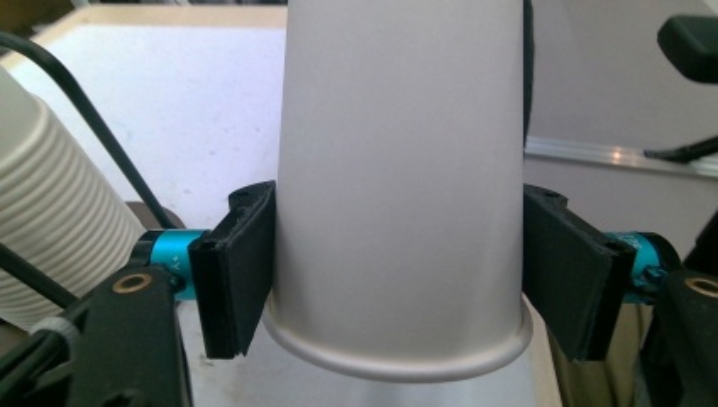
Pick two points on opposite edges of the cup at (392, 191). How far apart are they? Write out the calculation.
Real size ≈ 6.0 cm
Edges: (276, 191), (522, 191)
Size in pixels = 522 − 276 = 246 px
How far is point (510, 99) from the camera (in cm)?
8.2
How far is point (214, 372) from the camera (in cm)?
18.2
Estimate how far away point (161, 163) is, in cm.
29.1
